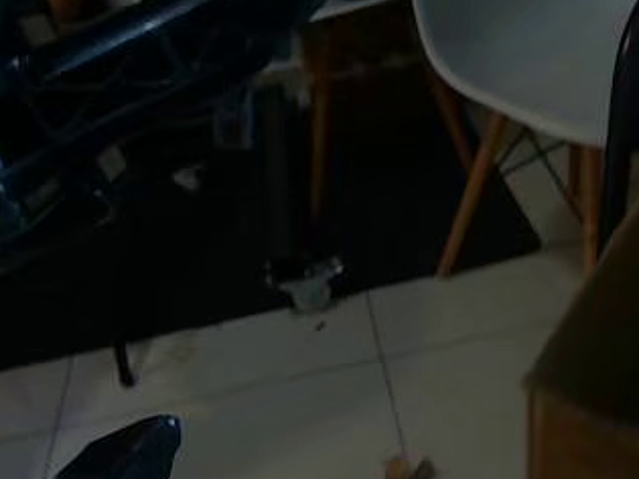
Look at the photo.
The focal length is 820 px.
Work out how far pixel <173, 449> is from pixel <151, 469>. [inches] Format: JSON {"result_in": 0.4}
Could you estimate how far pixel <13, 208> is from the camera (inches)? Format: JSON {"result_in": 7.4}
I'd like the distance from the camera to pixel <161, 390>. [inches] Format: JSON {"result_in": 51.5}
